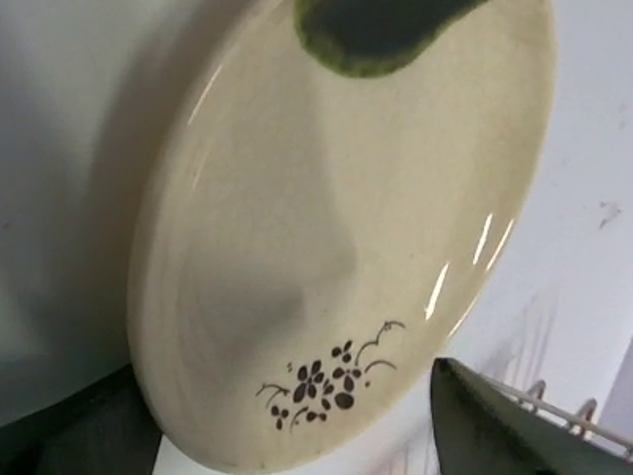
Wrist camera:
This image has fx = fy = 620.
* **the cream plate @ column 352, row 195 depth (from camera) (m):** 0.165
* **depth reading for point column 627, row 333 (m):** 0.572
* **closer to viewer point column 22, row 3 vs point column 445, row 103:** point column 22, row 3
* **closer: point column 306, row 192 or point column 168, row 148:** point column 168, row 148
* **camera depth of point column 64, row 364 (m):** 0.128
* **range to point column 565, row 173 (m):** 0.284
